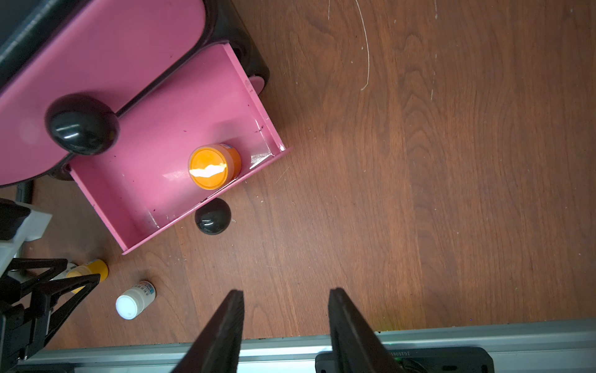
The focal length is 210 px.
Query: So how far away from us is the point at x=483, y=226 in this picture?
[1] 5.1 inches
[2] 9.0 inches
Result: 2
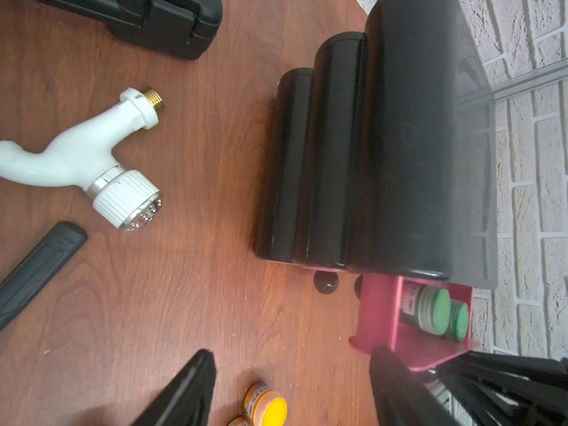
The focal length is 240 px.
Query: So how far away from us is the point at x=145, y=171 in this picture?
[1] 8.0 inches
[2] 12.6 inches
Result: 1
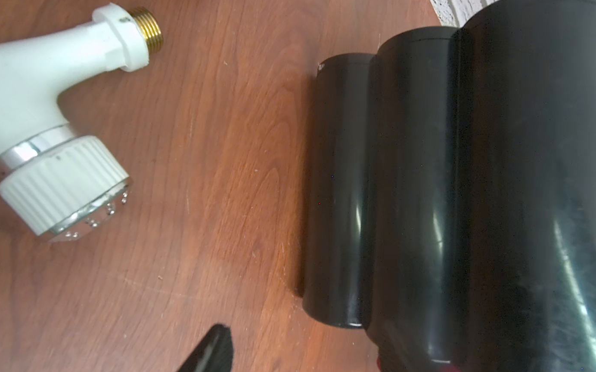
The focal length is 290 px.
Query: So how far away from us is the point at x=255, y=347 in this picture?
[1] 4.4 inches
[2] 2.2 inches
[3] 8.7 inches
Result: 3
